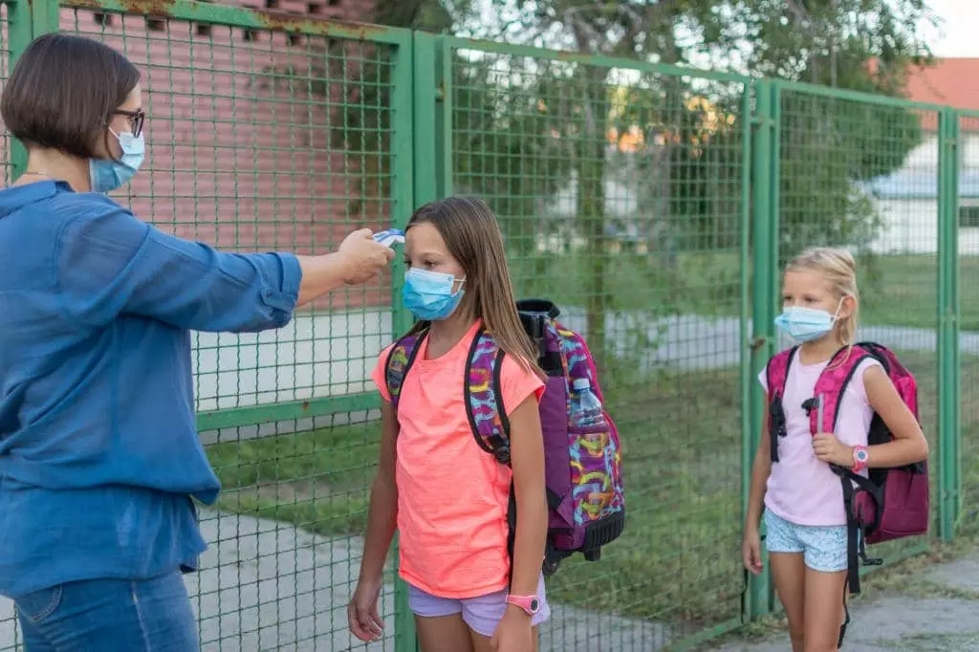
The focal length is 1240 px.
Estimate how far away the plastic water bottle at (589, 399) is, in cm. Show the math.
Edge pixels: (584, 377), (589, 427)
Actual size ≈ 13.2 cm
Size in pixels = √((589 - 584)² + (427 - 377)²) = 50 px
Distance from the camera = focal length · actual size / size in pixels = 1240 · 13.2 / 50 = 327.4 cm
